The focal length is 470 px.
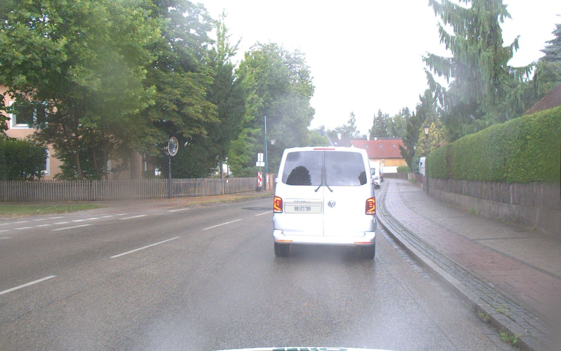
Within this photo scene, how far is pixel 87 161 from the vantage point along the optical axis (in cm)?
2442

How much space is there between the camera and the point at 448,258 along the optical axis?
794 cm

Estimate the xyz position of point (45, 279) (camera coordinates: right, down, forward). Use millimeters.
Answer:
(-3443, 1465, 6787)

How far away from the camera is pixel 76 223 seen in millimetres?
14412

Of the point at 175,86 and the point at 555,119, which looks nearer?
the point at 555,119

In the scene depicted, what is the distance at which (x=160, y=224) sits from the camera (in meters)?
13.9

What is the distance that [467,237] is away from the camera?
10138mm

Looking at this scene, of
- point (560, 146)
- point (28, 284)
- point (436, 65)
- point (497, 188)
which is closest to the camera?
point (28, 284)

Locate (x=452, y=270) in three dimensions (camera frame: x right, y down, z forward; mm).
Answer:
(2456, 1365, 6931)

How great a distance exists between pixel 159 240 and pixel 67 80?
28.4 feet

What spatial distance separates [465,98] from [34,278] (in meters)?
18.1

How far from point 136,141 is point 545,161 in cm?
1714

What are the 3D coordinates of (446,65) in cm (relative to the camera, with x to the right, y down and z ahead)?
(683, -434, 2004)

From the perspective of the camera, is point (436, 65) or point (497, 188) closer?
point (497, 188)

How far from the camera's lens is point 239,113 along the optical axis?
27484 millimetres

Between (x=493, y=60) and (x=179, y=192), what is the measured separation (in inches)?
652

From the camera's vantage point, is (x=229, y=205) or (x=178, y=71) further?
(x=178, y=71)

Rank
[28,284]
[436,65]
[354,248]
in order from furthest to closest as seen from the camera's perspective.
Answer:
[436,65], [354,248], [28,284]

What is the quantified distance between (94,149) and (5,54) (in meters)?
10.7

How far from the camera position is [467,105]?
2223 cm

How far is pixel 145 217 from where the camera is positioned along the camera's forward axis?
16.1 meters

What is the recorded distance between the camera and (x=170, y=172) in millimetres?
27085

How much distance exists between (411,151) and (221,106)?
3887 centimetres
